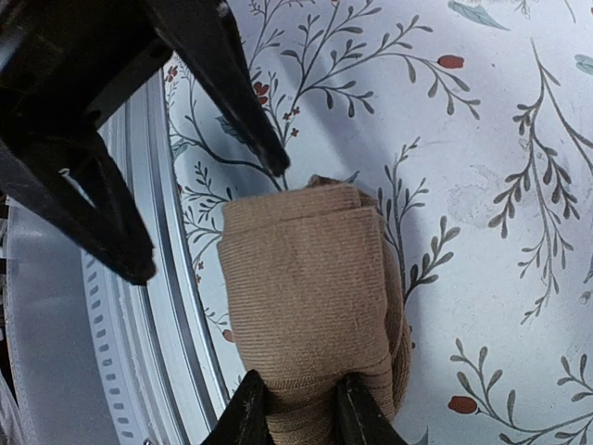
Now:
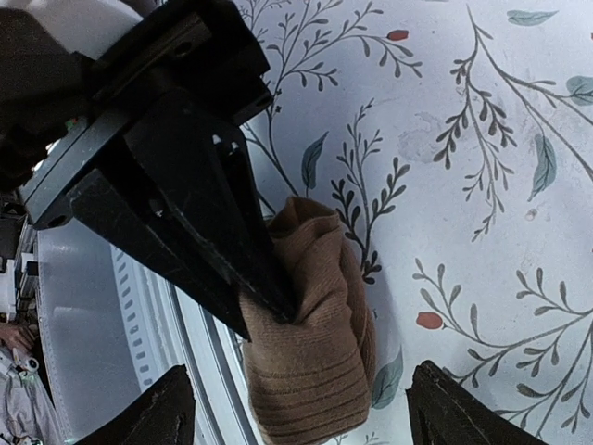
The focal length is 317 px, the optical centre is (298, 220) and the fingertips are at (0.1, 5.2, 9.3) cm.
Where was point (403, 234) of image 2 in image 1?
[445, 309]
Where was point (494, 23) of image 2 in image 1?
[561, 66]
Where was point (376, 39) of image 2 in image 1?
[424, 62]
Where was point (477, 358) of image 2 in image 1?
[507, 442]
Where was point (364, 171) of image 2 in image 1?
[403, 229]
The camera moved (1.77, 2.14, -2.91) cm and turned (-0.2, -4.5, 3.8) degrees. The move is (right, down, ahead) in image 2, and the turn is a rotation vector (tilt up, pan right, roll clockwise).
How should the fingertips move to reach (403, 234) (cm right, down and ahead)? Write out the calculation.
In image 1: (445, 309)
Lens distortion: too large to triangulate
Estimated depth: about 12.3 cm
Right of the camera: about 4.3 cm
Down from the camera: about 0.5 cm
Offset = (right, down, depth) - fingertips = (4.3, 0.5, 12.3) - (0.1, 5.2, 9.3) = (4.2, -4.7, 3.0) cm
Is that point where the fingertips would close? no
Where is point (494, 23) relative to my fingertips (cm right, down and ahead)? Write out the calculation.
In image 1: (561, 66)
Lens distortion: too large to triangulate
Estimated depth: about 10.6 cm
Right of the camera: about 9.0 cm
Down from the camera: about -9.0 cm
Offset = (right, down, depth) - fingertips = (9.0, -9.0, 10.6) - (0.1, 5.2, 9.3) = (8.9, -14.2, 1.3) cm
Is that point where the fingertips would close? no
